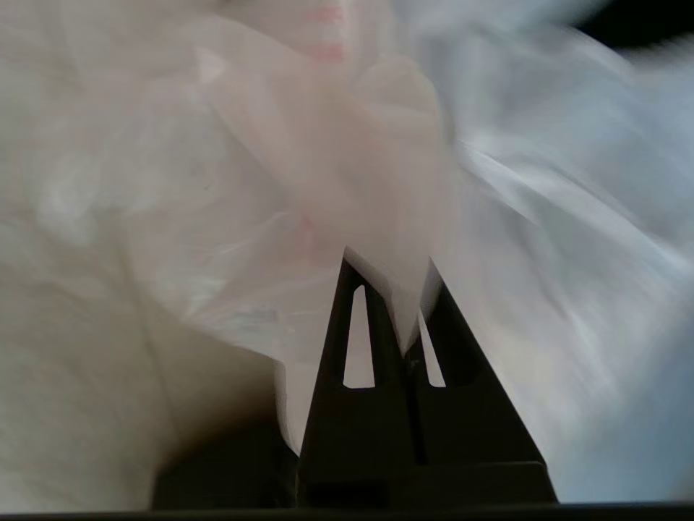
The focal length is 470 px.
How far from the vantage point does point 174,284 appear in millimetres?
515

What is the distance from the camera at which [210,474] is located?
584mm

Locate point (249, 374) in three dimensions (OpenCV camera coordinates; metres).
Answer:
(-0.129, 0.147, 0.608)

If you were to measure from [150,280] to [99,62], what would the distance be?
22.0 cm

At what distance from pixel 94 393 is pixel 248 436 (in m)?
0.200

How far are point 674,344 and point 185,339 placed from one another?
746mm

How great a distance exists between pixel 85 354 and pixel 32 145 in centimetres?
24.5

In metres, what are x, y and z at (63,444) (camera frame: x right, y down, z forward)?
(-0.375, 0.242, 0.610)

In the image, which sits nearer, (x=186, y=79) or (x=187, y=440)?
(x=186, y=79)

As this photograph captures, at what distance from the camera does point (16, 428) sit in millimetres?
580

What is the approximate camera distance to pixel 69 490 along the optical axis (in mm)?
659

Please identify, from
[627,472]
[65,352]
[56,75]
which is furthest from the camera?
[627,472]

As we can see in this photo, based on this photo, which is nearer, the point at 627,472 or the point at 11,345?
the point at 11,345

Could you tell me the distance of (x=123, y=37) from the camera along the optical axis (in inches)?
15.54

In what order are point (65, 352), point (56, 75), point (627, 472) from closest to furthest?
1. point (56, 75)
2. point (65, 352)
3. point (627, 472)

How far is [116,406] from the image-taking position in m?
0.592

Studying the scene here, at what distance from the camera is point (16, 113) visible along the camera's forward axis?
0.406 meters

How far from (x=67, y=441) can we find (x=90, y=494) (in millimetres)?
121

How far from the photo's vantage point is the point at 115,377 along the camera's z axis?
568mm

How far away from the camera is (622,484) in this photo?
0.905 meters

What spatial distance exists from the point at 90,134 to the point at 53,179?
0.058 meters

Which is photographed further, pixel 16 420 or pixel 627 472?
pixel 627 472

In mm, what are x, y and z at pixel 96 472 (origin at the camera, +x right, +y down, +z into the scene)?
(-353, 297, 651)
